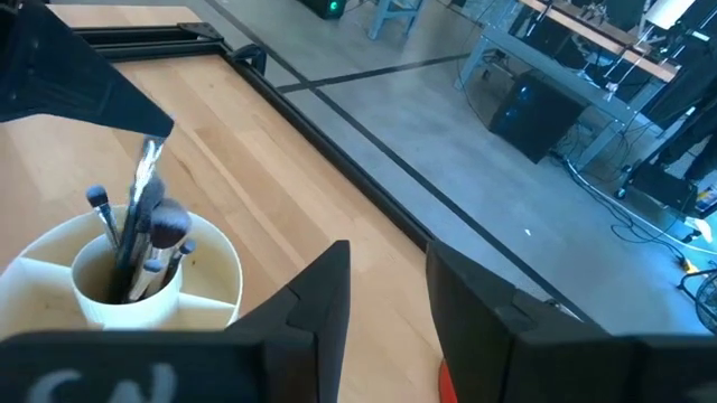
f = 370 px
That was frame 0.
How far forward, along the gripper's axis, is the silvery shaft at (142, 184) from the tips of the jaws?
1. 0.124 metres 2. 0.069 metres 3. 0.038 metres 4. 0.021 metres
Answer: 1.
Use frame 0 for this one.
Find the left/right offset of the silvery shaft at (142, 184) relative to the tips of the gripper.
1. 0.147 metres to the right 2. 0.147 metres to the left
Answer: 2.
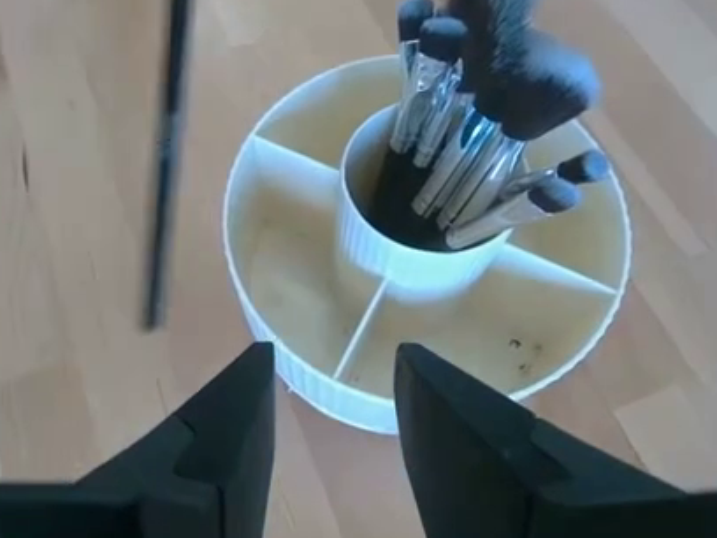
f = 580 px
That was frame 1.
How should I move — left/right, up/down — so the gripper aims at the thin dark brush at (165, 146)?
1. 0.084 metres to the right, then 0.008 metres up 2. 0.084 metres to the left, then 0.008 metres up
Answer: 2.
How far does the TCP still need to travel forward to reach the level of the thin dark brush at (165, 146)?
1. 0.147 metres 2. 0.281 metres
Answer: 2.
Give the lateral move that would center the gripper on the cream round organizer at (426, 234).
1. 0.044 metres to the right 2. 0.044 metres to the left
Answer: 1.
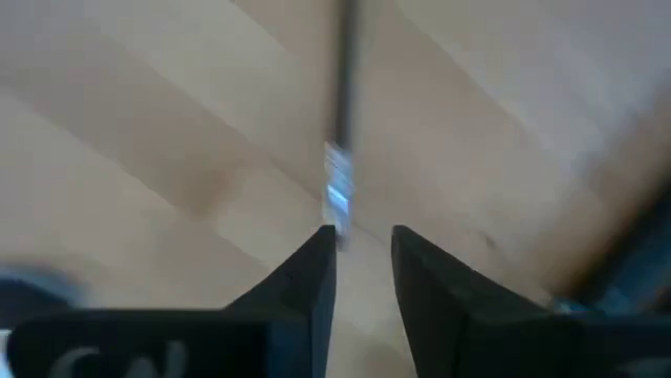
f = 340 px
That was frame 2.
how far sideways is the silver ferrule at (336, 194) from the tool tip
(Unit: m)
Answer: 0.009 metres to the left.
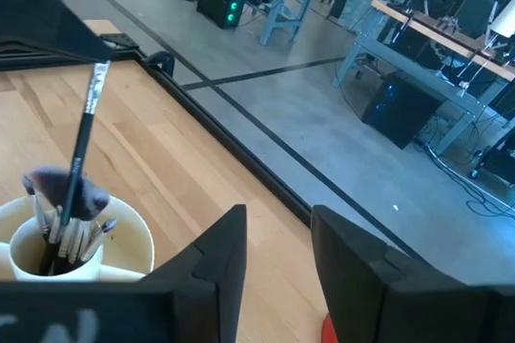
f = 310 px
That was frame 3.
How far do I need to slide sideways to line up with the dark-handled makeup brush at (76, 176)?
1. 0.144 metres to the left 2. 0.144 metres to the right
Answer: 1.
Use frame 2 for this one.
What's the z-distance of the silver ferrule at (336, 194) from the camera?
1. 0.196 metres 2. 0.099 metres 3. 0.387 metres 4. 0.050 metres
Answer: 1.
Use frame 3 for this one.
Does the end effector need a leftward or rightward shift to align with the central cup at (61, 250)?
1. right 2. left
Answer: 2.
